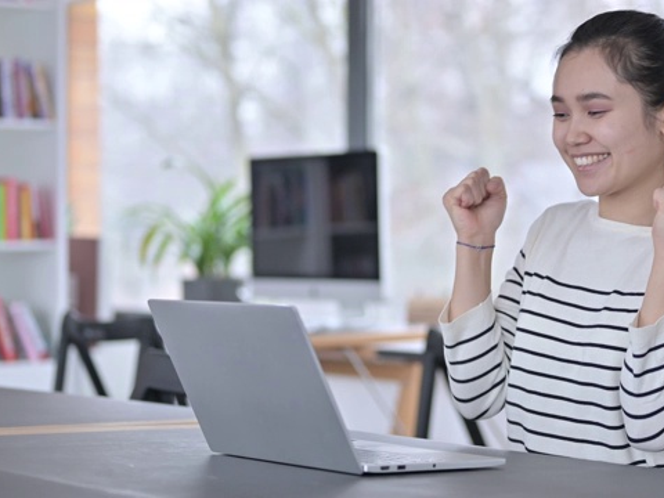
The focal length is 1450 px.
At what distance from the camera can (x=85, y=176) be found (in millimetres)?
6149

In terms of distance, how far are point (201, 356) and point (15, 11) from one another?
3587 mm

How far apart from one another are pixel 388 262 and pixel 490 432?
24.2 inches

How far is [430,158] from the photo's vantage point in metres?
4.79

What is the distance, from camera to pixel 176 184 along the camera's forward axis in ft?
18.9

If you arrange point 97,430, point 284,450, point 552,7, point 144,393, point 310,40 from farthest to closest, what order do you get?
point 310,40 → point 552,7 → point 144,393 → point 97,430 → point 284,450

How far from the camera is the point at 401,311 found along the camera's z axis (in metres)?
4.74

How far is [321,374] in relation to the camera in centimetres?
137

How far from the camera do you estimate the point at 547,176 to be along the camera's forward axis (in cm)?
447

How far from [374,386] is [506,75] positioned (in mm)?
1056

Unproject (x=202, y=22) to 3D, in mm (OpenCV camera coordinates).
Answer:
(-491, -858, 5526)

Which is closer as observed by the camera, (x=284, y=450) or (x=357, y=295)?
(x=284, y=450)

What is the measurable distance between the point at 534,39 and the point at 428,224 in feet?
2.42

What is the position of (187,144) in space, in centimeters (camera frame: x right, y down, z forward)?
(-57, -41, 570)

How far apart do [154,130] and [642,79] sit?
4.12 metres

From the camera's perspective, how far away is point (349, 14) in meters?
5.05

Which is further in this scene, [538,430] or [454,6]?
[454,6]

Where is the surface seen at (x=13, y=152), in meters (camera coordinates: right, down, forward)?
(-1.07, -0.32, 4.93)

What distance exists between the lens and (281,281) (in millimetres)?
4642

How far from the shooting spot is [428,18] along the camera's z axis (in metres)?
4.73

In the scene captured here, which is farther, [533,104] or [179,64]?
[179,64]

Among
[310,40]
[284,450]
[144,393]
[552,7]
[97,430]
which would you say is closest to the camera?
[284,450]

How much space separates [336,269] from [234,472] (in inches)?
119
